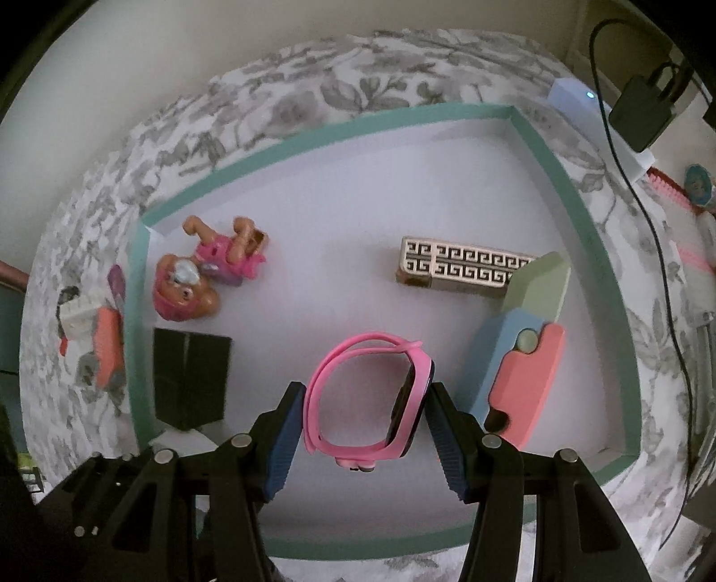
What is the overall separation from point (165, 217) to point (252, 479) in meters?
0.199

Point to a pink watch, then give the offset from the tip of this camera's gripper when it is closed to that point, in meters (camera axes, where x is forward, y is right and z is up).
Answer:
[372, 399], offset (0.001, 0.003, -0.004)

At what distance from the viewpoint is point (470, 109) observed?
0.132 metres

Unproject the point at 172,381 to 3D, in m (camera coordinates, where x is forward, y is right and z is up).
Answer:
(0.109, -0.093, -0.032)

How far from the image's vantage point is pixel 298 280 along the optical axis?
15.0 cm

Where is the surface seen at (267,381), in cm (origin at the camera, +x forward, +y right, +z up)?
(14.1, -5.2, -3.6)

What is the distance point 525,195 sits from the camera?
0.140 m

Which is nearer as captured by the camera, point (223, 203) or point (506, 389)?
point (506, 389)

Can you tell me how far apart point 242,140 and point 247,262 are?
0.133 metres

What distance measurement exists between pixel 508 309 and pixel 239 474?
0.384 feet

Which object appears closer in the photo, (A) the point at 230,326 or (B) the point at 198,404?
(B) the point at 198,404

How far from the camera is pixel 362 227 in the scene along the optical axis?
15.0 cm

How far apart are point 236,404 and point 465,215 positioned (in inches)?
6.72

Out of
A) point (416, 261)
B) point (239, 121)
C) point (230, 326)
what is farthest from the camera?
point (239, 121)

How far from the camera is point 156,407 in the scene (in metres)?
0.110

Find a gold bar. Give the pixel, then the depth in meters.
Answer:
(466, 269), 0.122 meters

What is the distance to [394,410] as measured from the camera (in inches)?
4.31

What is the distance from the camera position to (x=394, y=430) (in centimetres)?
10.4

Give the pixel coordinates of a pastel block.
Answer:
[524,349]

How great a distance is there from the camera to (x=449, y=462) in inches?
3.13
